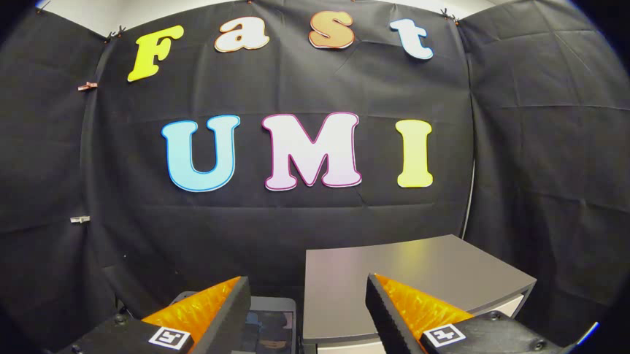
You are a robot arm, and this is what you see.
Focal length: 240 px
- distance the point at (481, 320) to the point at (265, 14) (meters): 1.19
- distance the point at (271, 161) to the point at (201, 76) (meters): 0.50
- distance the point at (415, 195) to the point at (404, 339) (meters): 0.89
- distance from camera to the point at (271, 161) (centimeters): 85
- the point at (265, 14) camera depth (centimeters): 80
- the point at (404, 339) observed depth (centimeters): 7
